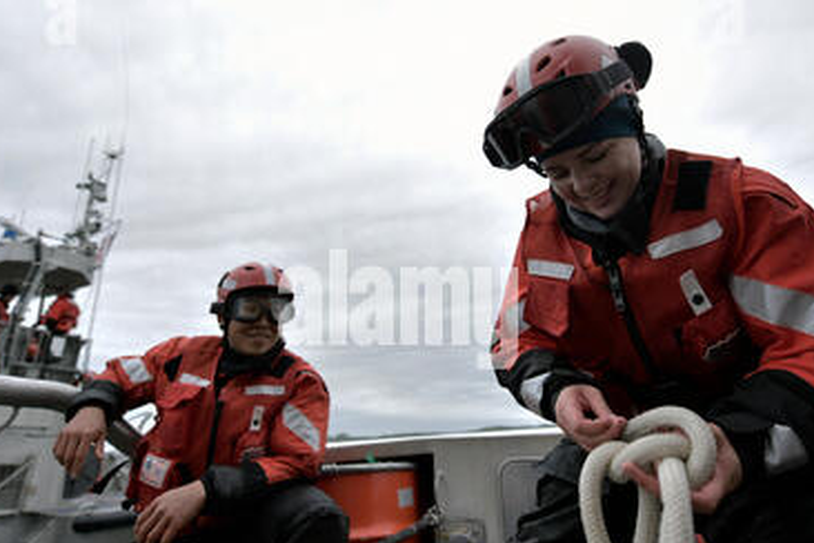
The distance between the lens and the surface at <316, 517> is 1.299 m.
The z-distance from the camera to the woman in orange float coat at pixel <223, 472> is 1.316 m.
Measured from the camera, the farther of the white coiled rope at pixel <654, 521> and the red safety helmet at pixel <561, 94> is the red safety helmet.
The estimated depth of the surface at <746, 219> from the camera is 0.918 m.
